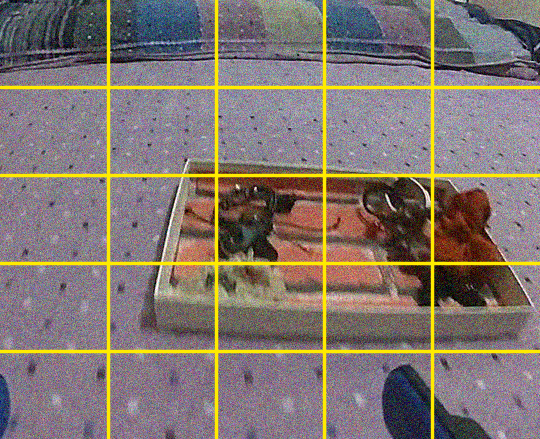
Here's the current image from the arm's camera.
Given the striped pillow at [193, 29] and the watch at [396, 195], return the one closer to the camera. The watch.
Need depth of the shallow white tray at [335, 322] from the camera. Maybe 14in.
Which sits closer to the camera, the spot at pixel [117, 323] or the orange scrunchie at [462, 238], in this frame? The closer one is the spot at pixel [117, 323].
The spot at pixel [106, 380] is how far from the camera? Its depth is about 12in.
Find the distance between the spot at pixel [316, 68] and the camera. That's 43in.
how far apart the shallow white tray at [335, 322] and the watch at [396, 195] My estimate is 9in.
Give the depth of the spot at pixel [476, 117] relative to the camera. Looks like 36in.
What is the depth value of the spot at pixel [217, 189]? The spot at pixel [217, 189] sits about 22in away.
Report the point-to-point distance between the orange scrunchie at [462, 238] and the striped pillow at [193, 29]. About 36in.
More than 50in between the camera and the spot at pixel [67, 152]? no
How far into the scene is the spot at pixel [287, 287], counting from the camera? That's 16in.
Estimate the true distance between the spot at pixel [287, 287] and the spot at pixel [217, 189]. Close to 7in.
